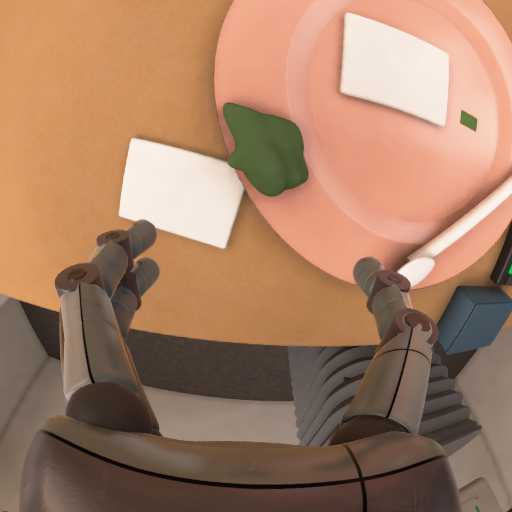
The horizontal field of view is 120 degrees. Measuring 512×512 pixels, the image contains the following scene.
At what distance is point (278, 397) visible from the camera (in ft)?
5.328

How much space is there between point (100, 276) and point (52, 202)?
11.23 inches

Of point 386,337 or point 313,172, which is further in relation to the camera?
point 313,172

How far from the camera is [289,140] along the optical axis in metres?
0.186

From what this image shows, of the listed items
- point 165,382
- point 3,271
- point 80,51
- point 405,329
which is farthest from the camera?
point 165,382

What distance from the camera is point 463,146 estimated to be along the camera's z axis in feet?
0.646

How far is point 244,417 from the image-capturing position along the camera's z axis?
1505 millimetres

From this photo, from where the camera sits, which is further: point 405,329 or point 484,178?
point 484,178

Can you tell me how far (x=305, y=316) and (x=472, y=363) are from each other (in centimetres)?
251.3

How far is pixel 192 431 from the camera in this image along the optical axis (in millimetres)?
1352

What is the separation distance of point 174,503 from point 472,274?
0.444 metres

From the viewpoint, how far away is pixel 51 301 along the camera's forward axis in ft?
1.041

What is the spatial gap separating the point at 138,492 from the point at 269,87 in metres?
0.238

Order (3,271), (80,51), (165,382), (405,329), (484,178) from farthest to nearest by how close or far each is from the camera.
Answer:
(165,382) → (3,271) → (484,178) → (80,51) → (405,329)

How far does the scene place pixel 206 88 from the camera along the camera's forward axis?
7.54 inches

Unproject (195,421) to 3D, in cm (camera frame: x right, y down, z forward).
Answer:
(-42.9, 117.3, 142.8)

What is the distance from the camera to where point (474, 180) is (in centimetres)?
21.4

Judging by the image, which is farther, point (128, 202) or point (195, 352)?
point (195, 352)

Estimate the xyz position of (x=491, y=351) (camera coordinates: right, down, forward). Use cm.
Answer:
(207.7, 84.2, 132.7)

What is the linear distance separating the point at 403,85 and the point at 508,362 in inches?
94.03

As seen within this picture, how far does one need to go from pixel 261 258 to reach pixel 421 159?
21.5 cm

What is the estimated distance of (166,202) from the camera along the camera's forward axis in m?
0.237

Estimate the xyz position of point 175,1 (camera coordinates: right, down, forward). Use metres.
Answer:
(-0.081, -0.257, 0.141)
